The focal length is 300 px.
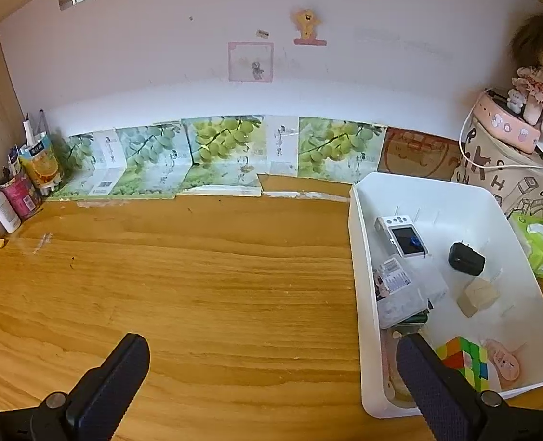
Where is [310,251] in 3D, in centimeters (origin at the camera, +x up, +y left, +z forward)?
(-4.3, -5.3, 40.5)

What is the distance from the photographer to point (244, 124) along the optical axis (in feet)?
1.67

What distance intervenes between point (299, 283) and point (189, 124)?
35.0cm

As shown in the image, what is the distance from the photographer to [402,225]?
403 millimetres

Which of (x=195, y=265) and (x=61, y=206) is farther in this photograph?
(x=61, y=206)

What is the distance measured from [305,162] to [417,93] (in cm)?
24.4

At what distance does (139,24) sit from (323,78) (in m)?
0.32

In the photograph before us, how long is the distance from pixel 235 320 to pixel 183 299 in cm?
7.5

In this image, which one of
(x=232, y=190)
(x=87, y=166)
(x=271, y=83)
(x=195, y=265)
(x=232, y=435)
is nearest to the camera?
(x=232, y=435)

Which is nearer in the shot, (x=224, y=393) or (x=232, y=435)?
(x=232, y=435)

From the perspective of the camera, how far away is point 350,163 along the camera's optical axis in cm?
54.1

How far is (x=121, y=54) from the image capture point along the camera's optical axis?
416 millimetres

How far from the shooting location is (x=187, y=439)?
230mm

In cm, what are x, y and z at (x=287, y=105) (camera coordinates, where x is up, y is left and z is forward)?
(19.5, -2.8, 47.6)

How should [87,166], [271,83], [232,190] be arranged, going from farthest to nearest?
[87,166] > [232,190] > [271,83]

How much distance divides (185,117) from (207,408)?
1.526ft

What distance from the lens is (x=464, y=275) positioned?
364mm

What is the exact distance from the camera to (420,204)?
0.41 m

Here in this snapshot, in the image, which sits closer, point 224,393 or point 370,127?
point 224,393

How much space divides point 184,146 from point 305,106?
239 millimetres

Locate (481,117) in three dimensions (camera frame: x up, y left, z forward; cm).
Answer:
(17.9, -34.2, 37.6)

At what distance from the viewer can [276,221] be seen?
450 millimetres

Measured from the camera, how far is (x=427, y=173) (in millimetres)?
530
